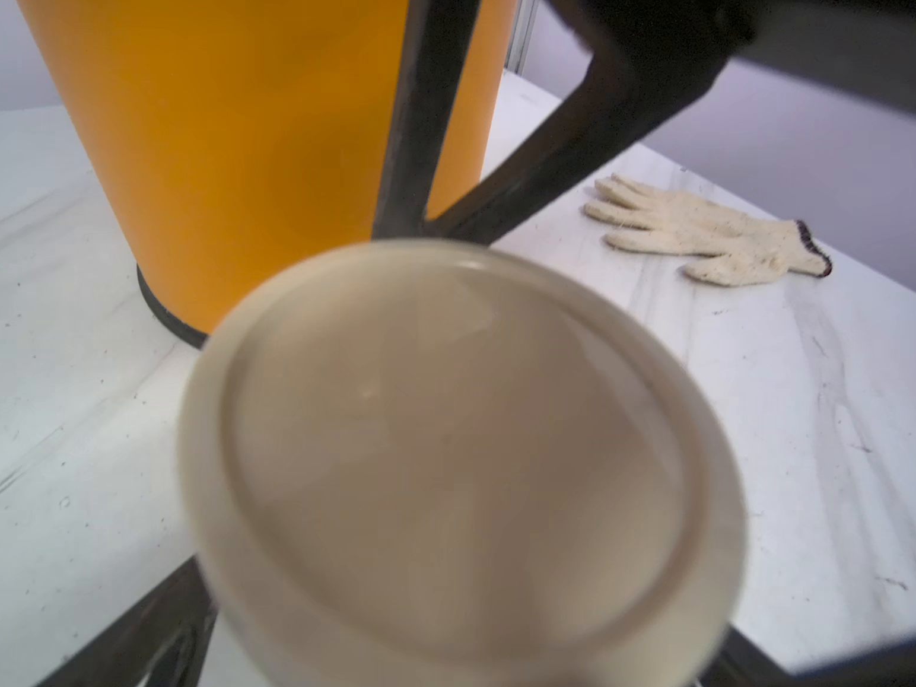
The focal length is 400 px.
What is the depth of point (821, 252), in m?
0.373
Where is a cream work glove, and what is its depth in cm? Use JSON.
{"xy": [678, 223], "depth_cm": 38.6}
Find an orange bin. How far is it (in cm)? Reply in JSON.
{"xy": [227, 99], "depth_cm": 14.0}
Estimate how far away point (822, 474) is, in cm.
23.4
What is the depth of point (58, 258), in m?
0.266
